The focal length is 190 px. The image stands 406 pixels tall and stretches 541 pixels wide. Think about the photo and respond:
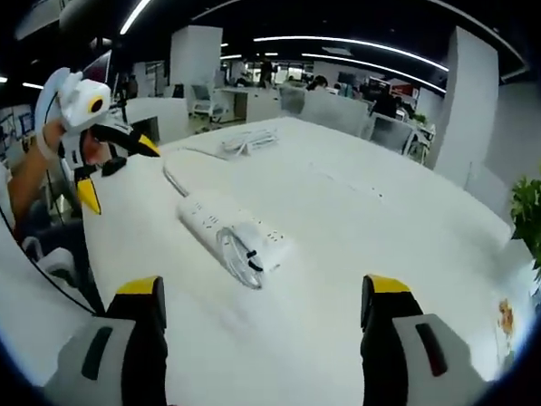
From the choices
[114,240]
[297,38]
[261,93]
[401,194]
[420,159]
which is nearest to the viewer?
[114,240]

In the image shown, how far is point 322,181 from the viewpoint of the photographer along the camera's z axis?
474 mm

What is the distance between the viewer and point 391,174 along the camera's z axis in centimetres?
57.2

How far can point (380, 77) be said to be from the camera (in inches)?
139.60

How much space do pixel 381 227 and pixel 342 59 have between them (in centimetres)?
529.1

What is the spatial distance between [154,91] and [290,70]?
3.70 metres

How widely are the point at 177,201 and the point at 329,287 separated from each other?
32.2 centimetres

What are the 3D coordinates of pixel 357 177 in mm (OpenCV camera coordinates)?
(257, -75, 521)

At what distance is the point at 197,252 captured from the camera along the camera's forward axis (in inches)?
10.55

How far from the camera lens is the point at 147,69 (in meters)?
3.31

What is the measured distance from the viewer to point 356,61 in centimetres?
356.5

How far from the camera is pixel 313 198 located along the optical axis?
0.41 m

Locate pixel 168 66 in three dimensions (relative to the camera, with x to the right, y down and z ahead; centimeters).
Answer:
(-271.3, -364.7, 360.4)

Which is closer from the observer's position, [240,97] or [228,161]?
[228,161]

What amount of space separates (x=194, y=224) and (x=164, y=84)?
215.59 inches

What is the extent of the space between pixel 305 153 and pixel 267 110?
7.588 feet

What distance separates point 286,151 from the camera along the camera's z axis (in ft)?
2.04

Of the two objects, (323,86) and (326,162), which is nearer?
(326,162)

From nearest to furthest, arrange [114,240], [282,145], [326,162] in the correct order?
[114,240], [326,162], [282,145]

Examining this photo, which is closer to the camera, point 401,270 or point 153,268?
point 153,268

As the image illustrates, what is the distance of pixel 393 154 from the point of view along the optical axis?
2.566 feet

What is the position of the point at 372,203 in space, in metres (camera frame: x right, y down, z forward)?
(0.246, 0.002, 0.415)

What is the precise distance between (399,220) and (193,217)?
16.98 inches
